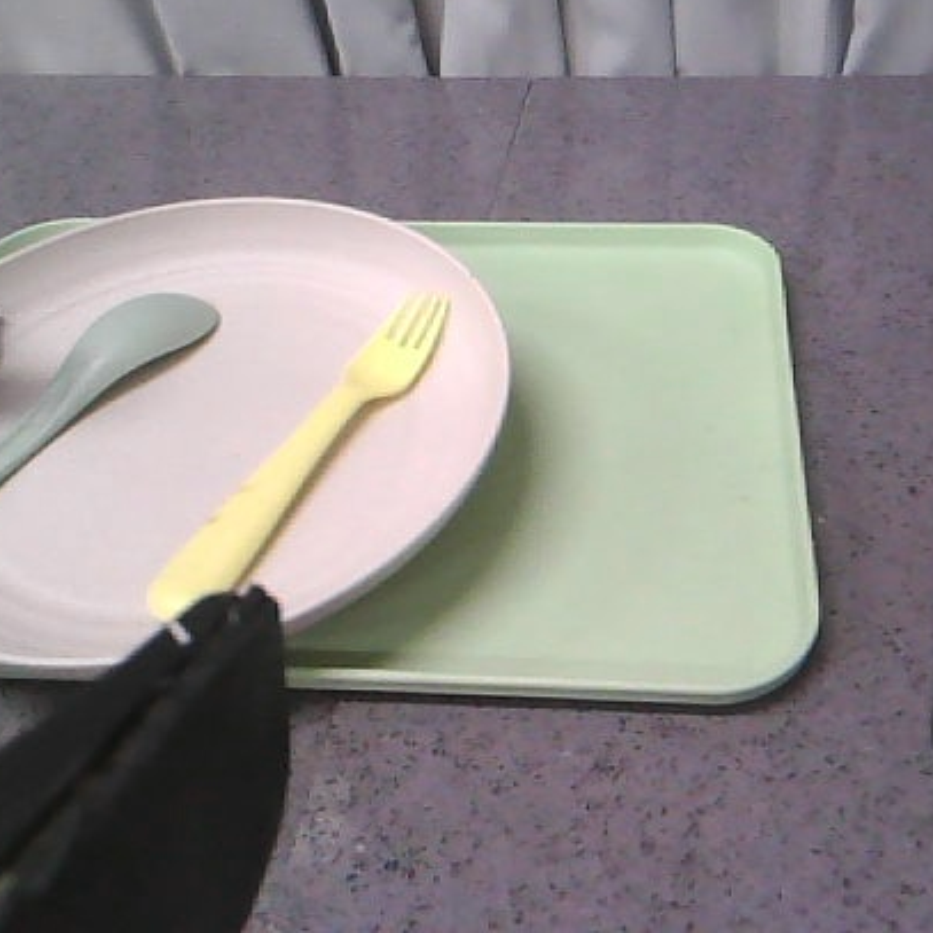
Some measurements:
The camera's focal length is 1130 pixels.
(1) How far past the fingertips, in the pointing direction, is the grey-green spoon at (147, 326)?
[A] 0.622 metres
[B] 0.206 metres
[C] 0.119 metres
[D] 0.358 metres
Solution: [D] 0.358 metres
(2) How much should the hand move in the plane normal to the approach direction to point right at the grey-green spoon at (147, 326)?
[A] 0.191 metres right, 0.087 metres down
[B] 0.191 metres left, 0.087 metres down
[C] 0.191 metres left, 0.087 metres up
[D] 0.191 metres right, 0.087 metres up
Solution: [B] 0.191 metres left, 0.087 metres down
